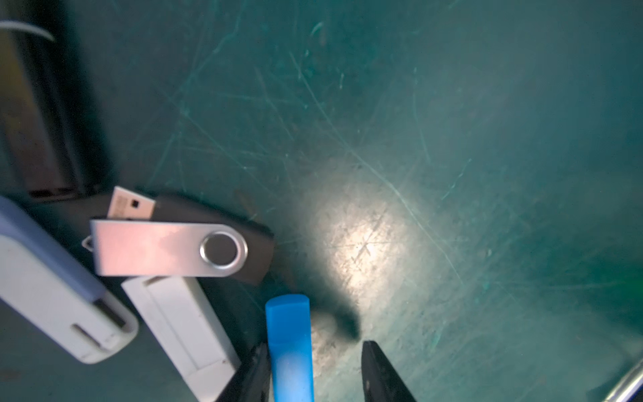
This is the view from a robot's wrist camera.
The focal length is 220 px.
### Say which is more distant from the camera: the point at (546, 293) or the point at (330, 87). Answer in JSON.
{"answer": "point at (546, 293)"}

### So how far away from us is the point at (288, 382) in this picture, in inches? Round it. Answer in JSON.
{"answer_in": 3}

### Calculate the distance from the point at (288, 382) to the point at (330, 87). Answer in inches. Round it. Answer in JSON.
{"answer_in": 4}

